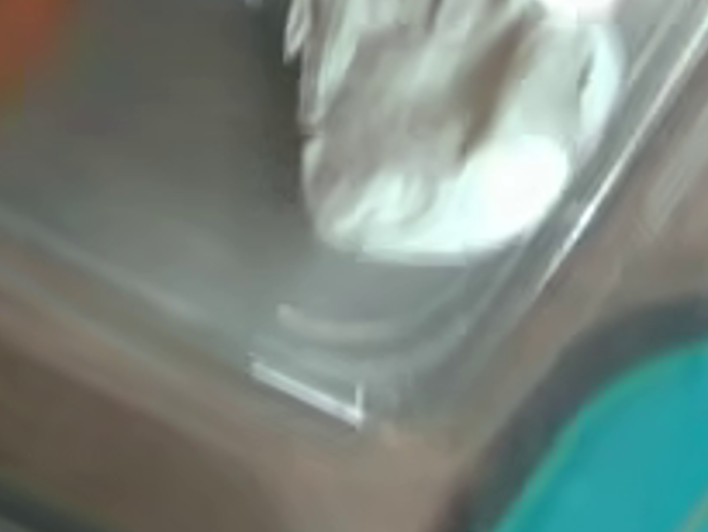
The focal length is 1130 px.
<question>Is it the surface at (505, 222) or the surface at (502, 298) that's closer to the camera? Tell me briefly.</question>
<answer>It's the surface at (505, 222).</answer>
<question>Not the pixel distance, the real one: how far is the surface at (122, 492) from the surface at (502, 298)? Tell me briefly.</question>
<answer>Best guess: 105 mm.</answer>
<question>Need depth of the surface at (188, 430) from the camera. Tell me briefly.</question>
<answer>I'd say 275 mm.</answer>
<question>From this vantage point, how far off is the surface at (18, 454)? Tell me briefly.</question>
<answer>About 277 mm from the camera.</answer>
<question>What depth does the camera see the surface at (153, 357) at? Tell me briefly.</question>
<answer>I'd say 268 mm.</answer>
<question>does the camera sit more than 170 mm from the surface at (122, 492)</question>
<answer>yes</answer>
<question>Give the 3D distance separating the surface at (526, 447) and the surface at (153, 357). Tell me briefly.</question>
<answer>The distance is about 89 mm.</answer>
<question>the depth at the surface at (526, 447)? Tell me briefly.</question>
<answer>Estimated at 275 mm.</answer>
